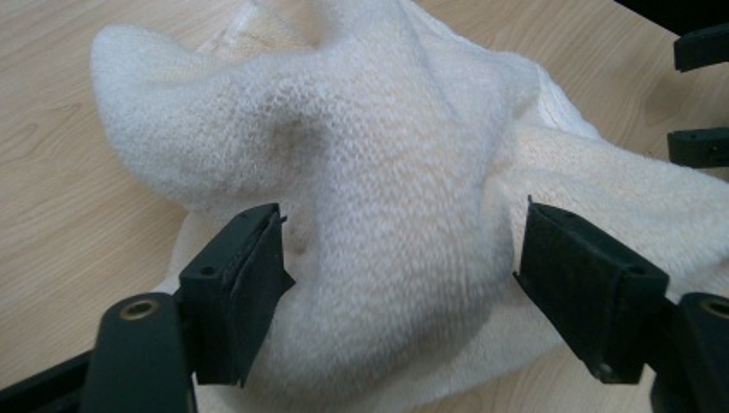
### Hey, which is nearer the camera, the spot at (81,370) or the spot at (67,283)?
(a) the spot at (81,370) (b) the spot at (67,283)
(a)

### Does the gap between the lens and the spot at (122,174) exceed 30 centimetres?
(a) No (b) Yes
(a)

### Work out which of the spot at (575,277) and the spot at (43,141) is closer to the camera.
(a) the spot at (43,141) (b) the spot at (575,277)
(b)

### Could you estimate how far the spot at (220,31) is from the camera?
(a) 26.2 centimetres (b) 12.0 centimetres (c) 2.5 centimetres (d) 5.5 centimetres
(a)

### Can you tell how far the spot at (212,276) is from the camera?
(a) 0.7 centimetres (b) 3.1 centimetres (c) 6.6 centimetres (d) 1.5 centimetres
(c)

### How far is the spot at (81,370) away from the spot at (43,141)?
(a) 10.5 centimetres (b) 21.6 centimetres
(b)

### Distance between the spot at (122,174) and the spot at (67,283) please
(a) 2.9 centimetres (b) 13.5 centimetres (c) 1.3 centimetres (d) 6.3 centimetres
(d)

